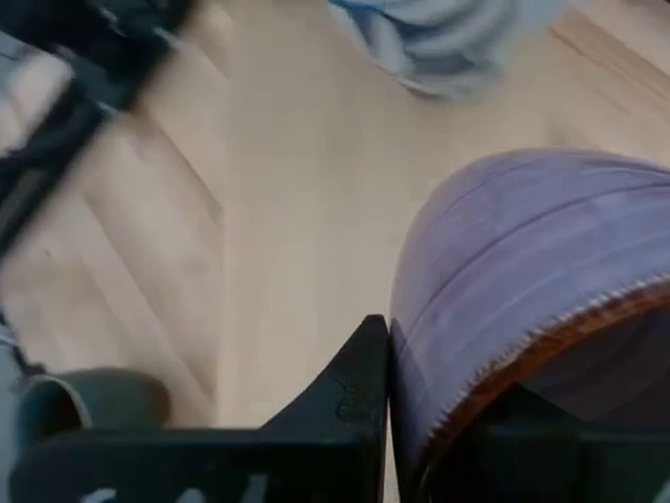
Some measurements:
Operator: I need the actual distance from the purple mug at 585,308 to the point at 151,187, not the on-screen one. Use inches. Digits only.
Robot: 20.9
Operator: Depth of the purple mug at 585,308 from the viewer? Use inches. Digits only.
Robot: 2.3
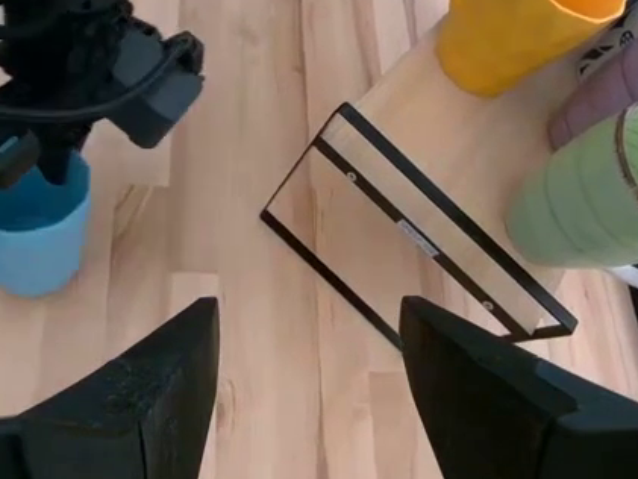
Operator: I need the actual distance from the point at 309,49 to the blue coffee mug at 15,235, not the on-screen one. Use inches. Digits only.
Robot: 15.2
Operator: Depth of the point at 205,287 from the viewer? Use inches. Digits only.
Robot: 16.7
